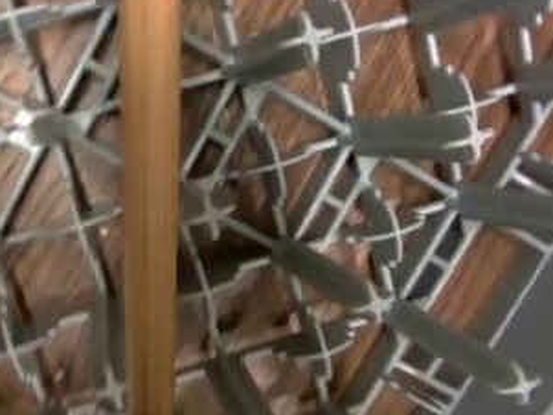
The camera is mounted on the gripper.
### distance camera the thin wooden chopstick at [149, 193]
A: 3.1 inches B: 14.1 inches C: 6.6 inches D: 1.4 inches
A

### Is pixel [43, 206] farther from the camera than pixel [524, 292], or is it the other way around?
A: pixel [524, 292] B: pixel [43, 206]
A

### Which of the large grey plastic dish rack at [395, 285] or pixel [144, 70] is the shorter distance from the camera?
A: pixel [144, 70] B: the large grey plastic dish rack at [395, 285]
A

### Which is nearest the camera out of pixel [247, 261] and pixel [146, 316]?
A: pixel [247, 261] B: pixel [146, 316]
B

